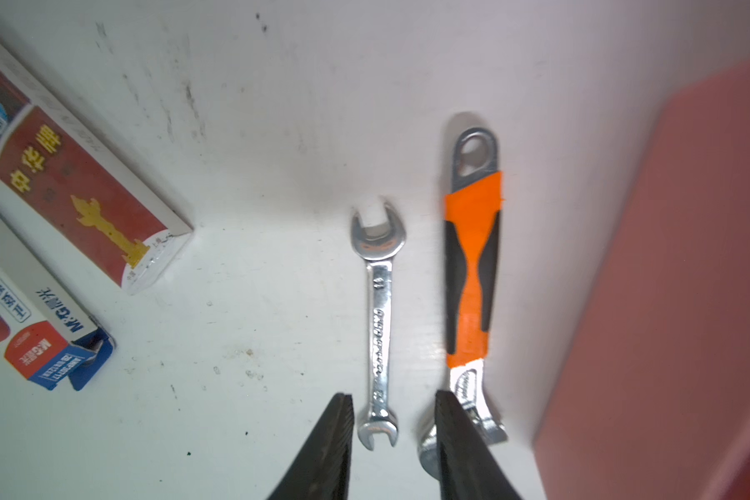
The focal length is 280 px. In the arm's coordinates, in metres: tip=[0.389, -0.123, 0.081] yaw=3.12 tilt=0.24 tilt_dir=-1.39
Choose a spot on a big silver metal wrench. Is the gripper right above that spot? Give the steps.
Big silver metal wrench: pixel (376, 248)
Going straight down, the gripper lands at: (401, 308)
Gap right in the image ≈ -0.014 m
Gap up in the image ≈ 0.035 m
Image right, in the arm's axes = (cos(yaw), sin(yaw)) = (cos(3.12), sin(3.12)) = (-1.000, 0.022)
Image up, in the arm's axes = (-sin(yaw), cos(yaw)) = (-0.022, -1.000)
Move = gap right × image right + gap up × image up = -0.014 × (-1.000, 0.022) + 0.035 × (-0.022, -1.000) = (0.013, -0.035) m
Target = tip + move = (0.389, -0.123) + (0.013, -0.035) = (0.402, -0.158) m
Length of the move = √(0.013² + (-0.035)²) = 0.037 m
Lined up (within 0.02 m)? 0.037 ≥ 0.02, so no
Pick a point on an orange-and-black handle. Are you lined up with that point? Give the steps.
Orange-and-black handle: pixel (473, 202)
Going straight down, the gripper lands at: (401, 308)
Gap right in the image ≈ 0.035 m
Gap up in the image ≈ 0.060 m
Image right, in the arm's axes = (cos(yaw), sin(yaw)) = (cos(3.12), sin(3.12)) = (-1.000, 0.022)
Image up, in the arm's axes = (-sin(yaw), cos(yaw)) = (-0.022, -1.000)
Move = gap right × image right + gap up × image up = 0.035 × (-1.000, 0.022) + 0.060 × (-0.022, -1.000) = (-0.036, -0.059) m
Target = tip + move = (0.389, -0.123) + (-0.036, -0.059) = (0.353, -0.182) m
Length of the move = √((-0.036)² + (-0.059)²) = 0.069 m
Lined up (within 0.02 m)? 0.069 ≥ 0.02, so no
